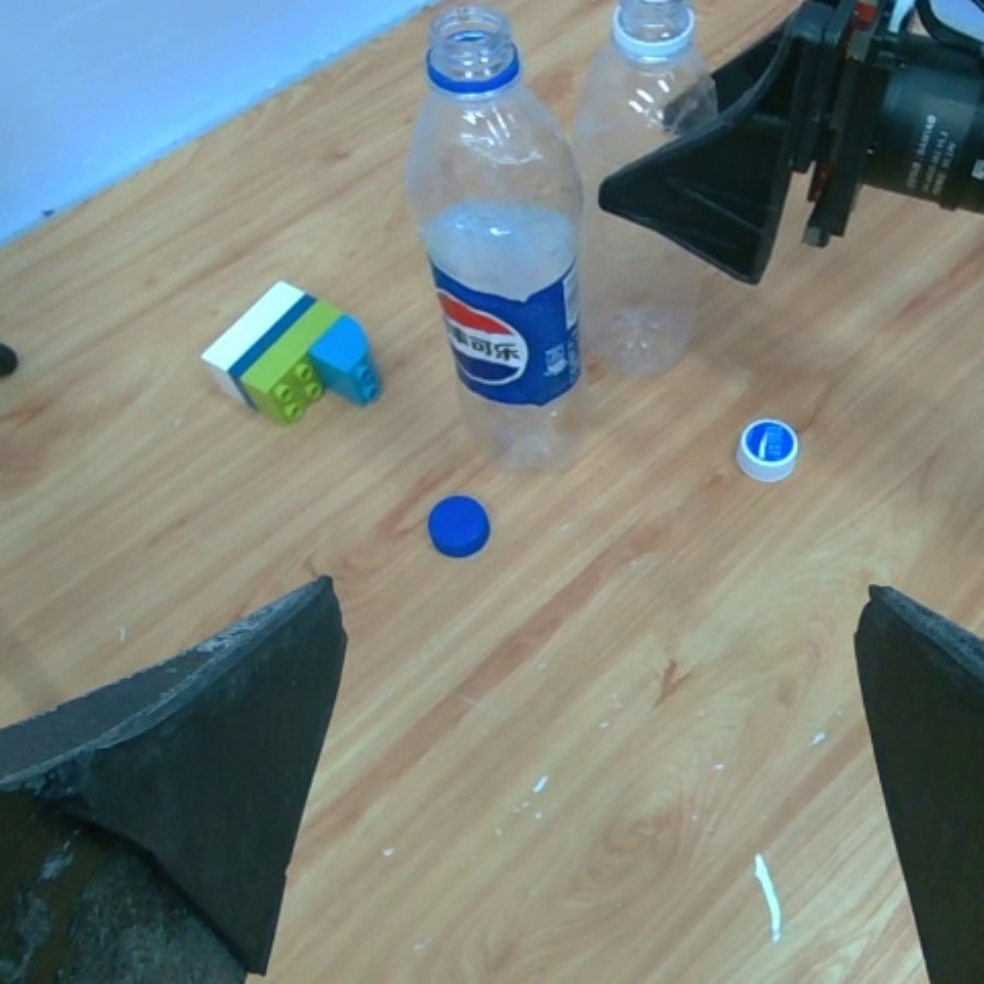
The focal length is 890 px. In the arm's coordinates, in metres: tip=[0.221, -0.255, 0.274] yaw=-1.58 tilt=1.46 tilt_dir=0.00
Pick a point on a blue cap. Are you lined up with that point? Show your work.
Blue cap: pixel (456, 517)
Spot straight below the gripper: (627, 875)
Gap right in the picture: about -0.085 m
Gap up in the picture: about 0.163 m
Picture right, in the arm's axes = (cos(yaw), sin(yaw)) = (cos(-1.58), sin(-1.58)) = (-0.009, -1.000)
Picture up, in the arm's axes = (-sin(yaw), cos(yaw)) = (1.000, -0.009)
Move = gap right * picture right + gap up * picture up = -0.085 * (-0.009, -1.000) + 0.163 * (1.000, -0.009) = (0.164, 0.084) m
Goal = tip + move = (0.221, -0.255) + (0.164, 0.084) = (0.385, -0.171) m
Distance to move = sqrt(0.164^2 + 0.084^2) = 0.184 m
Lined up (within 0.02 m)? 0.184 >= 0.02, so no
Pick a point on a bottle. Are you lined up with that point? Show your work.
Bottle: pixel (493, 183)
Spot straight below the gripper: (627, 875)
Gap right in the picture: about -0.043 m
Gap up in the picture: about 0.195 m
Picture right, in the arm's axes = (cos(yaw), sin(yaw)) = (cos(-1.58), sin(-1.58)) = (-0.009, -1.000)
Picture up, in the arm's axes = (-sin(yaw), cos(yaw)) = (1.000, -0.009)
Move = gap right * picture right + gap up * picture up = -0.043 * (-0.009, -1.000) + 0.195 * (1.000, -0.009) = (0.195, 0.041) m
Goal = tip + move = (0.221, -0.255) + (0.195, 0.041) = (0.416, -0.214) m
Distance to move = sqrt(0.195^2 + 0.041^2) = 0.199 m
Lined up (within 0.02 m)? 0.199 >= 0.02, so no
